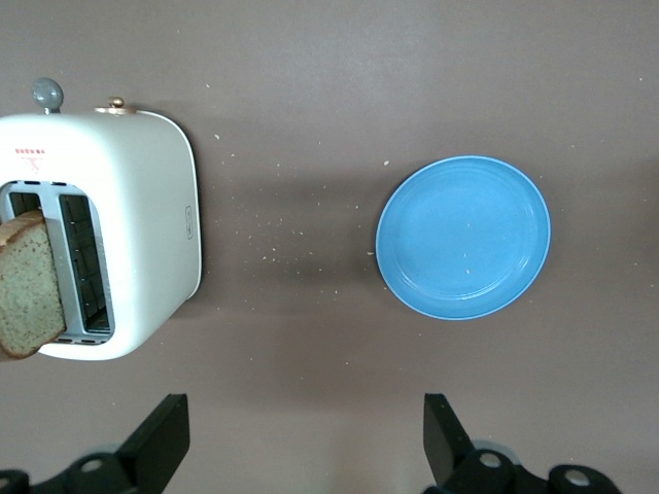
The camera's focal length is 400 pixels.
1. Identify whichever of point x=143, y=388 and point x=195, y=31 lies farther from the camera.
point x=143, y=388
2. Checking: how far is point x=571, y=43 from my camera right now? [cm] Digits only.
41.0
3. Would you say point x=527, y=186 is behind point x=285, y=303, depth-wise, from the camera's view?
no
4. From the camera, how far is point x=228, y=43? [cm] Digits only.
42.7
5. Point x=633, y=386 is how far from the camera? [cm] Digits only.
53.5
6. Please determine how far apart point x=633, y=386 and point x=143, y=388 are. [cm] Digits only.
68.5
